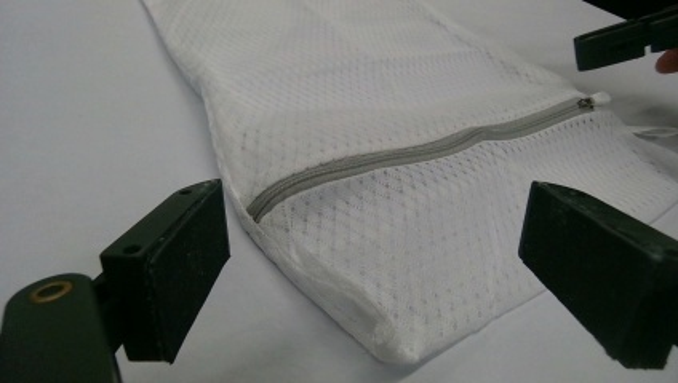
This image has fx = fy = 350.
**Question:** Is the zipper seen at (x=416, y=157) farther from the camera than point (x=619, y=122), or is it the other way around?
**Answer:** Point (x=619, y=122)

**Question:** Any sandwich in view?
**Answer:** No

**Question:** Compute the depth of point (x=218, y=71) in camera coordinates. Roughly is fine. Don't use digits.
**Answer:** Two hundred fifty-six millimetres

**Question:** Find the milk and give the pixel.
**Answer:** Not in this picture

